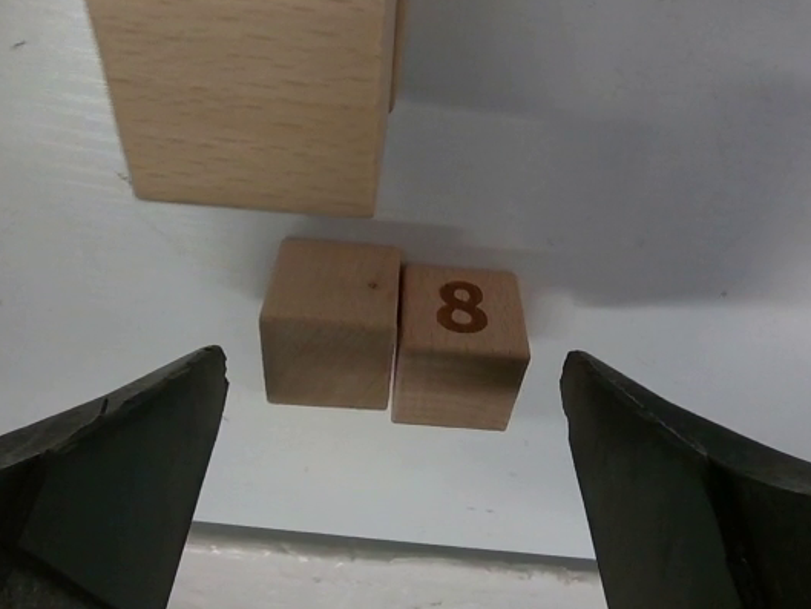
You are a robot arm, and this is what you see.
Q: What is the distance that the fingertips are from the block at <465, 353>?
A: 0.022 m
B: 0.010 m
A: A
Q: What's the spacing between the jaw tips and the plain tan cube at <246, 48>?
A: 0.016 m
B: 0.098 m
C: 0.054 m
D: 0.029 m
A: B
